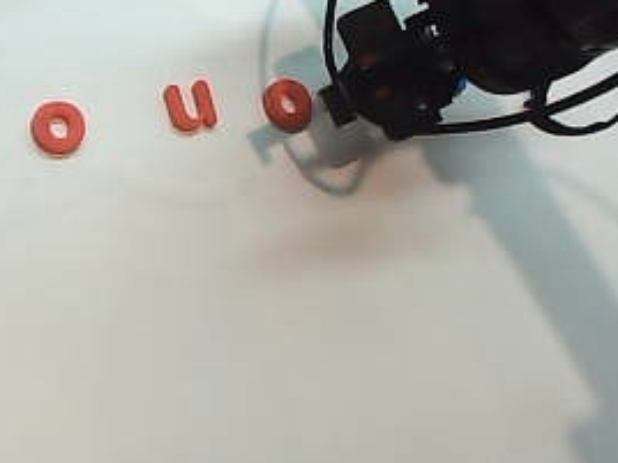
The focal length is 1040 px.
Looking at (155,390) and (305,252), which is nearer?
(155,390)

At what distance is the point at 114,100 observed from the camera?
487 mm

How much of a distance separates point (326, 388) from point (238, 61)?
6.52 inches

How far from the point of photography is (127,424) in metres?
0.448

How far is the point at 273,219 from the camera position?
501 mm

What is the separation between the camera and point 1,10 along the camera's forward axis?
0.477 meters

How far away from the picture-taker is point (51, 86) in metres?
0.477

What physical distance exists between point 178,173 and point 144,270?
2.00 inches

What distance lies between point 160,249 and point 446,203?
154mm

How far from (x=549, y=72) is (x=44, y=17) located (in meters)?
0.233

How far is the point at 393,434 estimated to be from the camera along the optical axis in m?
0.493

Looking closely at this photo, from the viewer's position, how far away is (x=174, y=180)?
0.487 m

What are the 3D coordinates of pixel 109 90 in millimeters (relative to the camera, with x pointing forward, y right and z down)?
(487, -94, -67)

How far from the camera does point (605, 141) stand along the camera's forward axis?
0.591 metres

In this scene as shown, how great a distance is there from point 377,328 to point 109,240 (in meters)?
0.134

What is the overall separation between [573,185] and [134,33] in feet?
0.811

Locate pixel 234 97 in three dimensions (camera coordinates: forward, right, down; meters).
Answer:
(0.511, -0.037, -0.066)

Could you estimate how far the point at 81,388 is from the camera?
44.4 centimetres

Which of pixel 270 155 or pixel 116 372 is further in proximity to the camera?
pixel 270 155

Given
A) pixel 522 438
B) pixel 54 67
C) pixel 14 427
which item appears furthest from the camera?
pixel 522 438

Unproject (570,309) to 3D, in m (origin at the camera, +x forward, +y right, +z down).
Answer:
(0.551, 0.132, 0.039)

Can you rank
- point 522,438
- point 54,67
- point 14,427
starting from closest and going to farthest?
point 14,427
point 54,67
point 522,438

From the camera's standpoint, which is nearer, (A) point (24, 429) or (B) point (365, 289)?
(A) point (24, 429)
